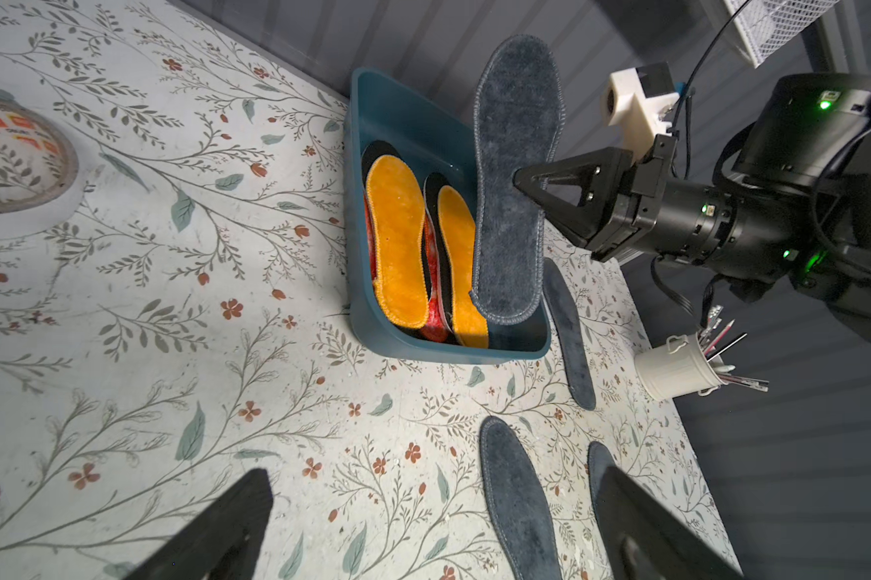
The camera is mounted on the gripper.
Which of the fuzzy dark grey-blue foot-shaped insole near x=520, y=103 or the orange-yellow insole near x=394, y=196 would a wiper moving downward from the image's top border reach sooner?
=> The fuzzy dark grey-blue foot-shaped insole
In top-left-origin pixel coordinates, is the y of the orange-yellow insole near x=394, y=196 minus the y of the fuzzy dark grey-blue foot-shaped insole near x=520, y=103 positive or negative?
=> Positive
